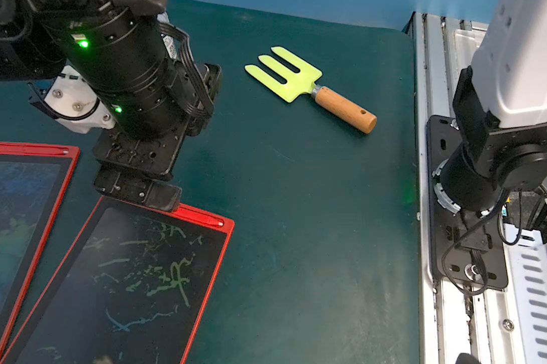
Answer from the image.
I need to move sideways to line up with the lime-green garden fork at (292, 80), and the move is 1.3 cm right.
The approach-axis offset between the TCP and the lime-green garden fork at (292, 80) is 37.9 cm.
